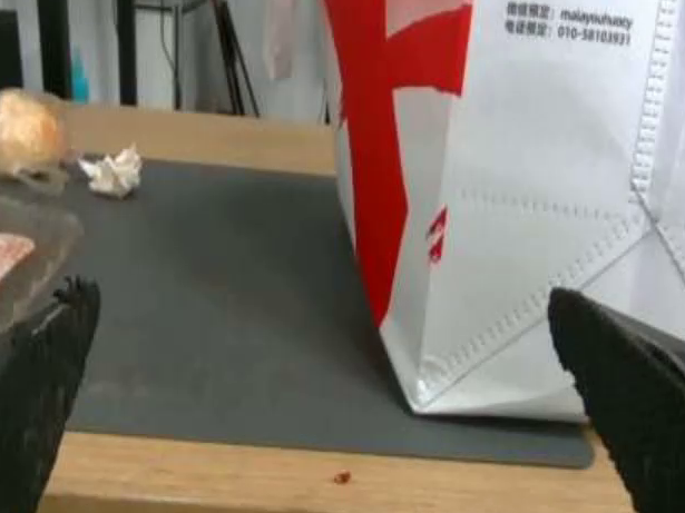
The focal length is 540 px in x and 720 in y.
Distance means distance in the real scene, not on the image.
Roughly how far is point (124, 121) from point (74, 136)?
0.093 meters

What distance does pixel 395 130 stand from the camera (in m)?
0.275

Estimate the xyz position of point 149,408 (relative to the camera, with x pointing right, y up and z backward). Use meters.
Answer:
(-0.103, -0.061, -0.277)

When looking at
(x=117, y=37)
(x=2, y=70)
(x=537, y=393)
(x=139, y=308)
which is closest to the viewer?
(x=537, y=393)

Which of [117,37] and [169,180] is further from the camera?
[117,37]

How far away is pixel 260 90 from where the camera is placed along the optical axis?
10.125 feet

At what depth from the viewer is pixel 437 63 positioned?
0.839ft

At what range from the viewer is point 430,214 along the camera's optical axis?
0.269 meters

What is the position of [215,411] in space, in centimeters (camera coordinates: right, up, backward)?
(-6.9, -6.3, -28.4)

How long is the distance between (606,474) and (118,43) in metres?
1.531

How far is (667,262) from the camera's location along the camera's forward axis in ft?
0.904

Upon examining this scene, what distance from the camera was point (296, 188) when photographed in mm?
594

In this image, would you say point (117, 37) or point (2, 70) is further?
point (117, 37)

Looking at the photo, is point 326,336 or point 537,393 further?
point 326,336

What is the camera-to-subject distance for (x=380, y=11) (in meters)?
0.271

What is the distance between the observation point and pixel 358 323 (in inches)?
14.90

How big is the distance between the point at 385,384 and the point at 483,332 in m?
0.068

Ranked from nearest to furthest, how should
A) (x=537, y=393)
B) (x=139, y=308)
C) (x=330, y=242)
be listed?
(x=537, y=393)
(x=139, y=308)
(x=330, y=242)

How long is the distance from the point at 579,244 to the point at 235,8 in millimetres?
2973

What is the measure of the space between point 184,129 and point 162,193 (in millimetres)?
233

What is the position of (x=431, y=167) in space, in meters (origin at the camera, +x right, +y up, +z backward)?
(0.042, 0.032, -0.265)

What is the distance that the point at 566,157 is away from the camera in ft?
0.860

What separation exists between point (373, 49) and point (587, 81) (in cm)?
9.8
